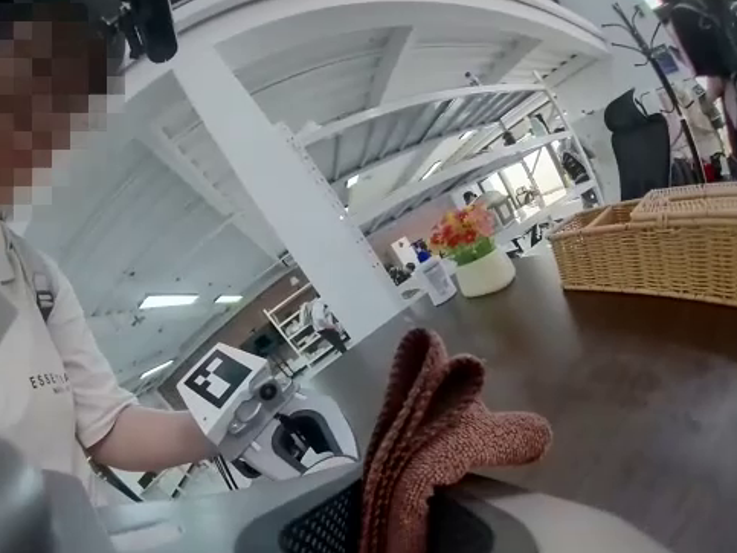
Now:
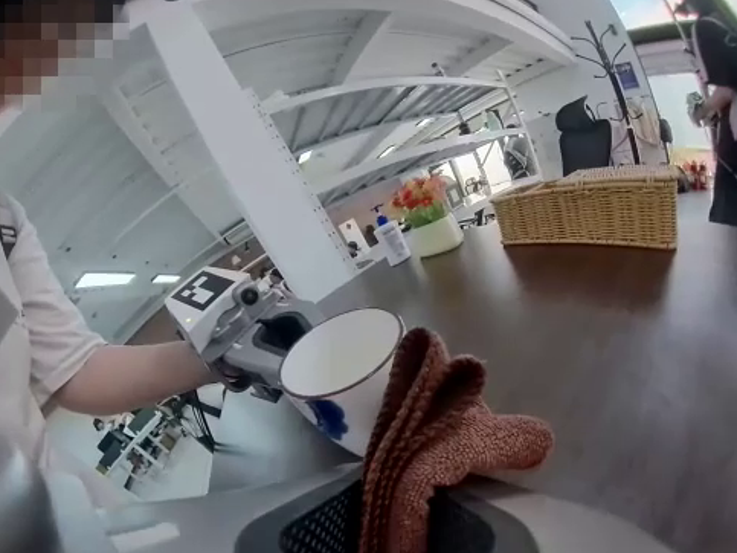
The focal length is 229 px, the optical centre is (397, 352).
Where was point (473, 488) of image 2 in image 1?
on the gripper
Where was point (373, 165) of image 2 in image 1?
[417, 187]
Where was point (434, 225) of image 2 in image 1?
[480, 262]
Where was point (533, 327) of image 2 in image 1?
[593, 453]
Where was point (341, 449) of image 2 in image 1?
out of view
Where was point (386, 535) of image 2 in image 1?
on the gripper
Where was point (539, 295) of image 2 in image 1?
[608, 390]
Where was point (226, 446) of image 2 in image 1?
hidden
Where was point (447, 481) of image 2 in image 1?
on the gripper
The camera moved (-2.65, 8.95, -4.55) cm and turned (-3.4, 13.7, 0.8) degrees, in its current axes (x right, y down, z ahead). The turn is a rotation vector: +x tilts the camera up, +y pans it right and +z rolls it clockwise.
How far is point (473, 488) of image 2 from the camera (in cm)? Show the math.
Match in image 1: it moves with the camera, so can't triangulate
Depth: about 7.6 cm
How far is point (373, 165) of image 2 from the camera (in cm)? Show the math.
Match in image 1: (417, 187)
Lens distortion: too large to triangulate
Depth: about 91.5 cm
